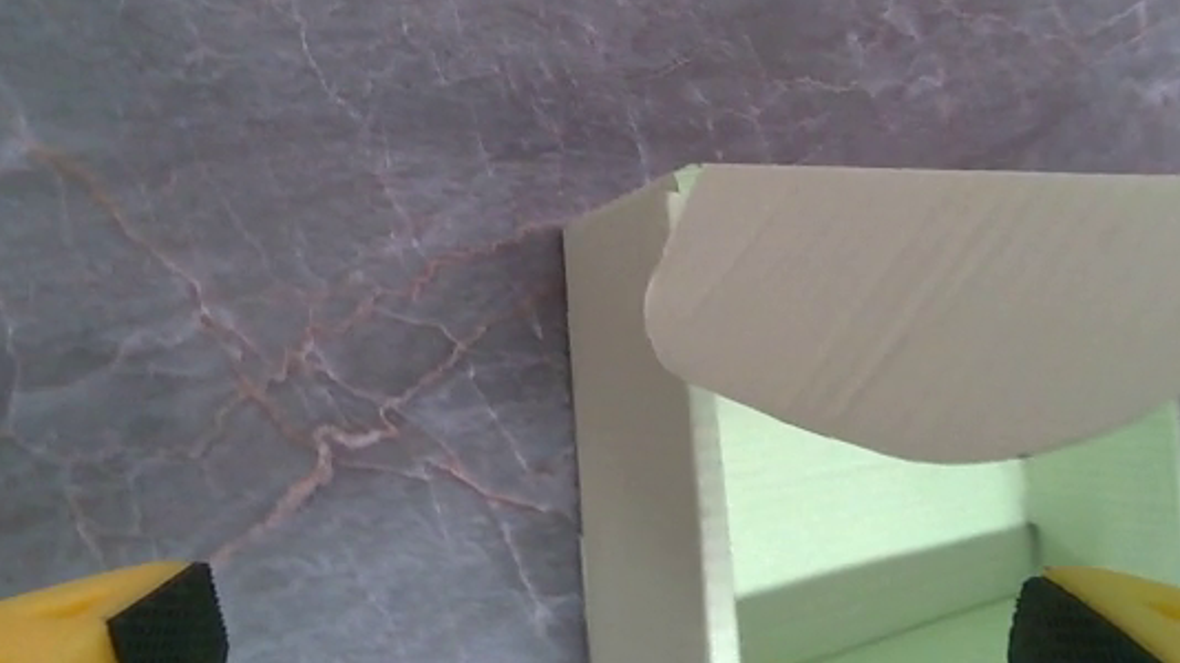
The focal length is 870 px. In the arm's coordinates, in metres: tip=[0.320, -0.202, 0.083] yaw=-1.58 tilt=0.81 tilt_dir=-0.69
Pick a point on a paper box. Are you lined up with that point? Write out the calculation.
Paper box: at (774, 653)
Going straight down, the gripper lands at: (397, 531)
Gap right in the image ~ 0.086 m
Gap up in the image ~ -0.033 m
Image right, in the arm's axes = (cos(yaw), sin(yaw)) = (cos(-1.58), sin(-1.58)) = (-0.009, -1.000)
Image up, in the arm's axes = (-sin(yaw), cos(yaw)) = (1.000, -0.009)
Move = gap right * image right + gap up * image up = 0.086 * (-0.009, -1.000) + (-0.033) * (1.000, -0.009) = (-0.034, -0.086) m
New position = tip + move = (0.320, -0.202) + (-0.034, -0.086) = (0.286, -0.288) m
Distance to move = sqrt((-0.034)**2 + (-0.086)**2) = 0.092 m
Lined up (within 0.02 m)? 0.092 >= 0.02, so no
